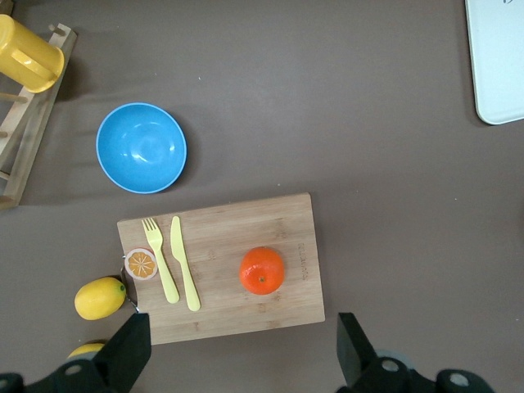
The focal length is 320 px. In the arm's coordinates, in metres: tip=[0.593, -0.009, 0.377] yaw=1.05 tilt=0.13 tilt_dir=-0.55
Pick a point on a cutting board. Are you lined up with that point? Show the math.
Cutting board: pixel (219, 233)
Spot straight below the gripper: (258, 188)
Offset right in the image: about -0.069 m
Offset up in the image: about -0.074 m
Image right, in the arm's axes = (cos(yaw), sin(yaw)) = (cos(1.05), sin(1.05)) = (0.498, 0.867)
Image up, in the arm's axes = (-sin(yaw), cos(yaw)) = (-0.867, 0.498)
Move = offset right * image right + offset up * image up = -0.069 * (0.498, 0.867) + (-0.074) * (-0.867, 0.498) = (0.030, -0.097) m
Target = tip + move = (0.593, -0.009) + (0.030, -0.097) = (0.623, -0.106) m
Length of the move = sqrt(0.030^2 + (-0.097)^2) = 0.102 m
Lined up (within 0.02 m)? 0.102 >= 0.02, so no
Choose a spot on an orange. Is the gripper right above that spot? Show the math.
Orange: pixel (260, 273)
Spot straight below the gripper: (258, 188)
Offset right in the image: about 0.001 m
Offset up in the image: about -0.123 m
Image right, in the arm's axes = (cos(yaw), sin(yaw)) = (cos(1.05), sin(1.05)) = (0.498, 0.867)
Image up, in the arm's axes = (-sin(yaw), cos(yaw)) = (-0.867, 0.498)
Move = offset right * image right + offset up * image up = 0.001 * (0.498, 0.867) + (-0.123) * (-0.867, 0.498) = (0.107, -0.060) m
Target = tip + move = (0.593, -0.009) + (0.107, -0.060) = (0.700, -0.069) m
Length of the move = sqrt(0.107^2 + (-0.060)^2) = 0.123 m
Lined up (within 0.02 m)? 0.123 >= 0.02, so no
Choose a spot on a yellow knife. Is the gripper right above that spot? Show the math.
Yellow knife: pixel (177, 243)
Spot straight below the gripper: (258, 188)
Offset right in the image: about -0.141 m
Offset up in the image: about -0.089 m
Image right, in the arm's axes = (cos(yaw), sin(yaw)) = (cos(1.05), sin(1.05)) = (0.498, 0.867)
Image up, in the arm's axes = (-sin(yaw), cos(yaw)) = (-0.867, 0.498)
Move = offset right * image right + offset up * image up = -0.141 * (0.498, 0.867) + (-0.089) * (-0.867, 0.498) = (0.007, -0.167) m
Target = tip + move = (0.593, -0.009) + (0.007, -0.167) = (0.600, -0.176) m
Length of the move = sqrt(0.007^2 + (-0.167)^2) = 0.167 m
Lined up (within 0.02 m)? 0.167 >= 0.02, so no
